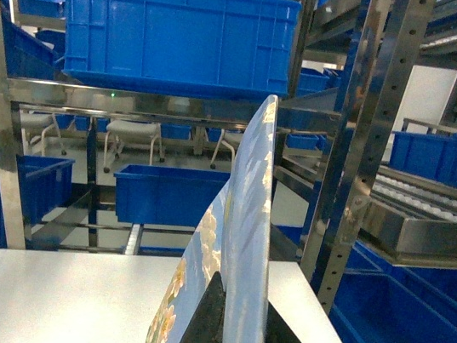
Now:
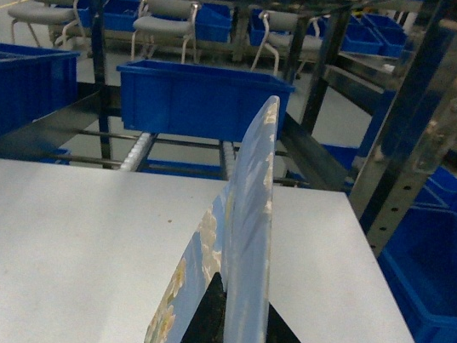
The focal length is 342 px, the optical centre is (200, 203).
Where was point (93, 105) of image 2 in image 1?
[86, 201]
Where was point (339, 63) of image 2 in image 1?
[284, 164]
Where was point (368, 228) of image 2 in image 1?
[317, 288]
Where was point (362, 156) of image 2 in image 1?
[306, 233]
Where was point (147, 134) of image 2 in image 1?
[138, 225]
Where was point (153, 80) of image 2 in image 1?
[143, 182]
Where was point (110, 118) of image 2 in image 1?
[98, 212]
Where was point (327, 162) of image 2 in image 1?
[282, 240]
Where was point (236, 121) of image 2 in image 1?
hidden
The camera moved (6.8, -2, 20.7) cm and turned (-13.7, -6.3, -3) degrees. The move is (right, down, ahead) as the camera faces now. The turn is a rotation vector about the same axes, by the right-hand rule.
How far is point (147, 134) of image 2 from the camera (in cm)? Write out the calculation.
Match in image 1: (138, 225)
Lens distortion: small
With the camera's turn undone = (138, 225) rotated by (13.7, 6.3, 3) degrees = (177, 140)
Disparity in x = 177 - 147 = 30 px
Pixels from centre = 177 - 200 = -23 px
Depth = (focal length × move right - pixels from centre × move ahead) / disparity = (342 × 6.8 - (-23) × 20.7) / 30 = (2325.6 - (-476.1)) / 30 = 2801.7 / 30 = 93.4 cm
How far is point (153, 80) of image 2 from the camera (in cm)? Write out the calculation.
Match in image 1: (143, 182)
Lens distortion: small
With the camera's turn undone = (143, 182) rotated by (13.7, 6.3, 3) degrees = (183, 96)
Disparity in x = 183 - 153 = 30 px
Pixels from centre = 183 - 200 = -17 px
Depth = (focal length × move right - pixels from centre × move ahead) / disparity = (342 × 6.8 - (-17) × 20.7) / 30 = (2325.6 - (-351.9)) / 30 = 2677.5 / 30 = 89.2 cm
